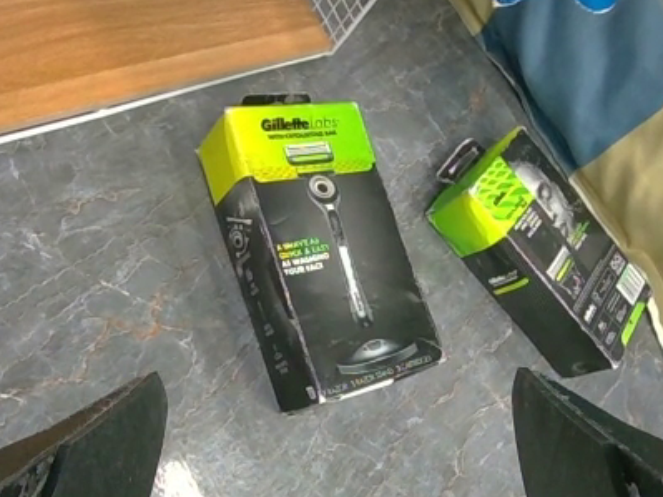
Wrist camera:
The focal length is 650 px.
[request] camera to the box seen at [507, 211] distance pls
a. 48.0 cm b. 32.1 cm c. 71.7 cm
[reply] a
